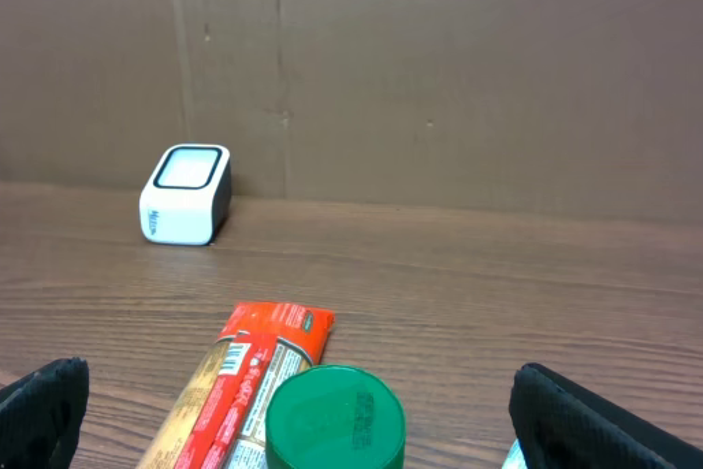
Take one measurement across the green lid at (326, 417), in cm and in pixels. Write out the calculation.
True size ≈ 6.2 cm
Edge pixels: (267, 417), (404, 417)
Size in the image = 404 − 267 = 137 px
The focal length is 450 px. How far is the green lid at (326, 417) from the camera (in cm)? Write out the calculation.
Distance from the camera = focal length × true size ÷ size in the image = 450 × 6.2 ÷ 137 = 20.4 cm
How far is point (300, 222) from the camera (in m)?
0.575
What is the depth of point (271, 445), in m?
0.190
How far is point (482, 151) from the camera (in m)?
0.561
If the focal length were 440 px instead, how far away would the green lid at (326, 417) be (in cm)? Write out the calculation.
Distance from the camera = focal length × true size ÷ size in the image = 440 × 6.2 ÷ 137 = 19.9 cm
